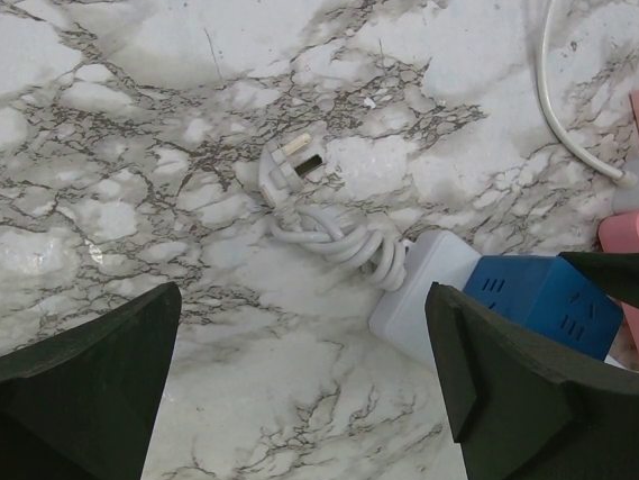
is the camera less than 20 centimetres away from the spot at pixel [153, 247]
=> no
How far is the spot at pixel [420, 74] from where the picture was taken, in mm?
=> 301 millimetres
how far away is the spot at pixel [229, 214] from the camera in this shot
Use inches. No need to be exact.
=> 10 inches
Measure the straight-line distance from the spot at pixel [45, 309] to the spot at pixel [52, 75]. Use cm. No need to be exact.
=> 13 centimetres
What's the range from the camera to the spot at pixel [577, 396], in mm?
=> 65 millimetres
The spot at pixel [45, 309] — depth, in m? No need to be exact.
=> 0.24 metres
